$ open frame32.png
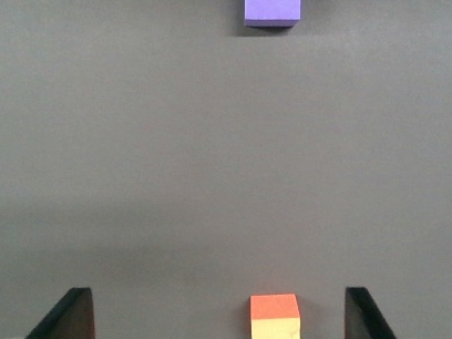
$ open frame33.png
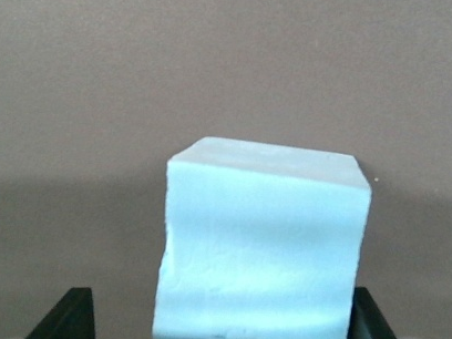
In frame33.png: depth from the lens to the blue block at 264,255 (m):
0.130
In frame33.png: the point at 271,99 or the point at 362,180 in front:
point at 362,180
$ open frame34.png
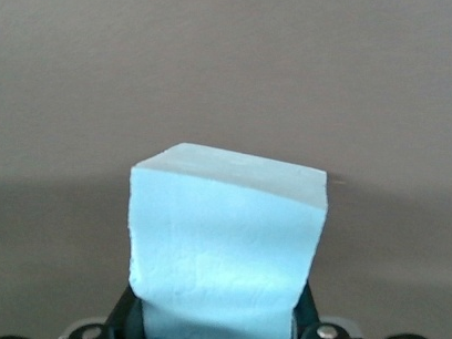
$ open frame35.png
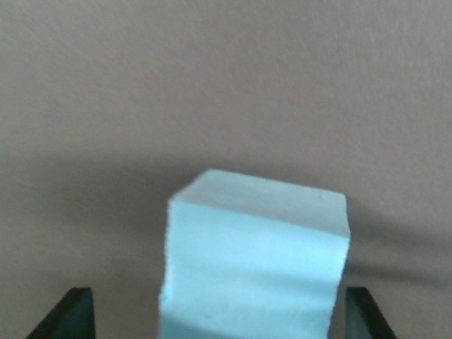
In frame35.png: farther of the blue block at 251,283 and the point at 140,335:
point at 140,335
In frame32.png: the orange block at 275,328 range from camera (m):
0.536
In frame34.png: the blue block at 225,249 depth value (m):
0.131
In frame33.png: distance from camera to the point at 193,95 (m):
0.180
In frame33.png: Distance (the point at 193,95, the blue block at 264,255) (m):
0.080
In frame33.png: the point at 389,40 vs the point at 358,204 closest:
point at 358,204
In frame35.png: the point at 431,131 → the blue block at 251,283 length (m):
0.102
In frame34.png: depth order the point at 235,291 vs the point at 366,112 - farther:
point at 366,112
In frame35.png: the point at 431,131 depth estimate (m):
0.176
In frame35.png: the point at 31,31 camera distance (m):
0.201
